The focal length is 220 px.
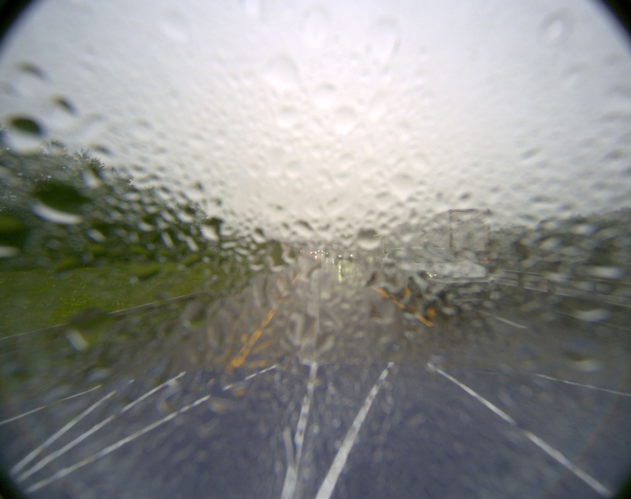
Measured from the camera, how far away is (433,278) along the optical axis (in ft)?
19.8

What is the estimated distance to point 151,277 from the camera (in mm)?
13452

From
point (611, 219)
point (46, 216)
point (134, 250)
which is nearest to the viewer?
point (46, 216)

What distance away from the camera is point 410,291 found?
6.29 metres

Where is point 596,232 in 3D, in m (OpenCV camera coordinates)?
(37.45, -2.64, 29.63)

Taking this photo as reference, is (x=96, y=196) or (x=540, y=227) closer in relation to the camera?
(x=96, y=196)

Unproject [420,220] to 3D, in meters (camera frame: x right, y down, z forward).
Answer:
(8.66, -2.63, 18.47)

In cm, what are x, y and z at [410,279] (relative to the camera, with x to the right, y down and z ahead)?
(270, 79, 640)

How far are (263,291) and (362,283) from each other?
4.65 meters

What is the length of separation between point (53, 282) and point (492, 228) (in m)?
23.2

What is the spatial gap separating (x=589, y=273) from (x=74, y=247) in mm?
34827

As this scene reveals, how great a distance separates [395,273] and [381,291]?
1.49 meters

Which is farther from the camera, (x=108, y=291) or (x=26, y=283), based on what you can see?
(x=26, y=283)

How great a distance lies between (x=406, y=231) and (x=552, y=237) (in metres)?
31.5

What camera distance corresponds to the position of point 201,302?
6937 mm

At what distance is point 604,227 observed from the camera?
28.9 m

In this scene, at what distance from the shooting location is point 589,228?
30474 mm

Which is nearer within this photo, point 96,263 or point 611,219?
point 96,263

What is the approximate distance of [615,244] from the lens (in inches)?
1129

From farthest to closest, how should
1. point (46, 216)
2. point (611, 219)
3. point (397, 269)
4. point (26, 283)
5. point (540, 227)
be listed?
point (540, 227)
point (611, 219)
point (46, 216)
point (26, 283)
point (397, 269)

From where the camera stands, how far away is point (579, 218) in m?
35.2

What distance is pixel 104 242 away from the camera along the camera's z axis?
2292cm

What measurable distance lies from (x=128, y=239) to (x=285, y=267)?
17108mm
